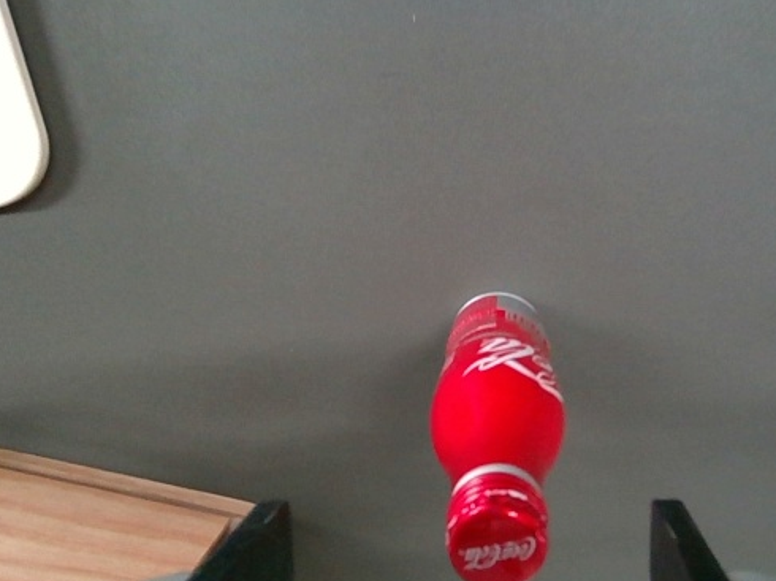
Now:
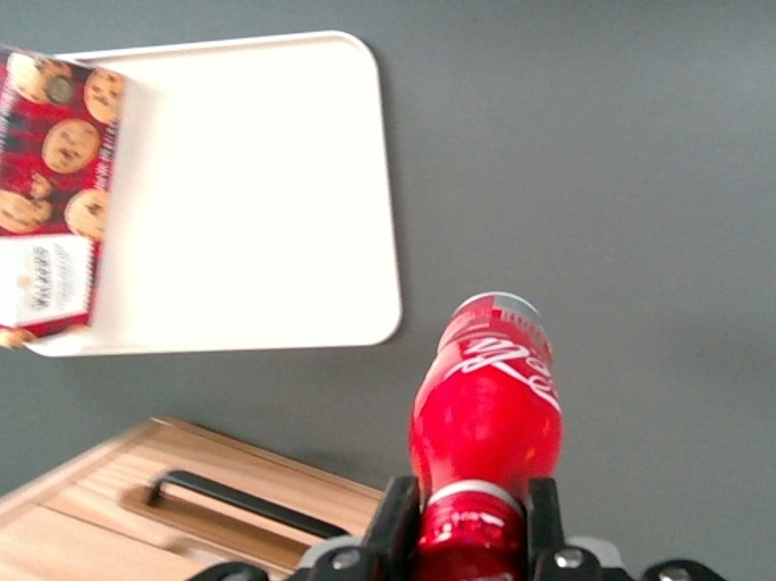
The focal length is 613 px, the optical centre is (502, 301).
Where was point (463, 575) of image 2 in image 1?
moved
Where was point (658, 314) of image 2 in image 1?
[505, 104]
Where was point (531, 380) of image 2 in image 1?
moved
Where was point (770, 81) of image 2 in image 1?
out of view
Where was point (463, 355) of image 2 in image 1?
moved
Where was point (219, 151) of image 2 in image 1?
out of view
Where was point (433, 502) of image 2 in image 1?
moved
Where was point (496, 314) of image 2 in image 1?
moved
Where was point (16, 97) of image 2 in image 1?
out of view
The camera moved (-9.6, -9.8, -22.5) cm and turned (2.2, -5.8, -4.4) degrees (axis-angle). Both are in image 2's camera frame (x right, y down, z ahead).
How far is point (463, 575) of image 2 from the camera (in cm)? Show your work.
Same point in image 1: it moved, so can't triangulate
Depth ≈ 13.6 cm
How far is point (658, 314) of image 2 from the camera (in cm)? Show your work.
Same point in image 1: (505, 104)
Lens distortion: small
Corrected for the turn = (505, 104) rotated by (-2.2, 5.8, 4.4) degrees = (581, 132)
Disparity in y = 132 - 314 = -182 px
Pixels from centre = 132 - 301 = -169 px
Depth = (focal length × move down - pixels from centre × move ahead) / disparity = (613 × (-9.8) - (-169) × (-22.5)) / (-182) = (-6007.4 - 3802.5) / (-182) = -9809.9 / (-182) = 53.9 cm
